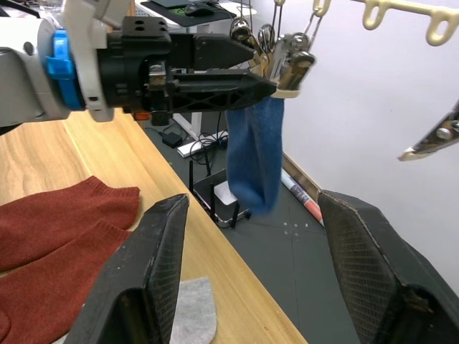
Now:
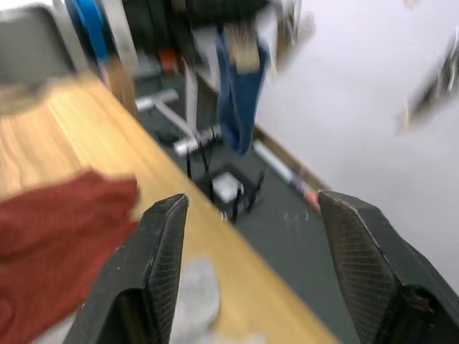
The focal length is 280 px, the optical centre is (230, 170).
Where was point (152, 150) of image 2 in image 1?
[157, 157]
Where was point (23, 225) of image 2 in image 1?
[23, 232]
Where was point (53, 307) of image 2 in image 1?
[50, 320]
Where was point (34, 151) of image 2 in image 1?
[37, 153]
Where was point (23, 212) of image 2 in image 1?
[24, 218]
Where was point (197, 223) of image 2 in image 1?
[199, 238]
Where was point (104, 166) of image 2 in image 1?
[107, 172]
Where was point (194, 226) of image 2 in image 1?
[196, 241]
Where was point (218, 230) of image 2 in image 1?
[220, 246]
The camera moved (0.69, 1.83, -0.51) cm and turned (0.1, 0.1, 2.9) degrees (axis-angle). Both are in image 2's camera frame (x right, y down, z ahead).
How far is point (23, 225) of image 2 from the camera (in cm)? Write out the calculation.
Same point in image 1: (23, 232)
Lens distortion: small
Corrected for the turn = (23, 232) rotated by (-0.1, -0.1, -2.9) degrees = (26, 243)
Disparity in y = 243 - 225 = 18 px
Pixels from centre = 243 - 170 = 73 px
Depth = (focal length * move down - pixels from centre * move ahead) / disparity = (280 * 1.83 - 73 * (-0.51)) / 18 = (512.4 - (-37.23)) / 18 = 549.63 / 18 = 30.5 cm
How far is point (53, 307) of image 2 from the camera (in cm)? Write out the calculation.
Same point in image 1: (50, 320)
Lens distortion: small
Corrected for the turn = (50, 320) rotated by (-0.1, -0.1, -2.9) degrees = (57, 330)
Disparity in y = 330 - 307 = 23 px
Pixels from centre = 330 - 170 = 160 px
Depth = (focal length * move down - pixels from centre * move ahead) / disparity = (280 * 1.83 - 160 * (-0.51)) / 23 = (512.4 - (-81.6)) / 23 = 594 / 23 = 25.8 cm
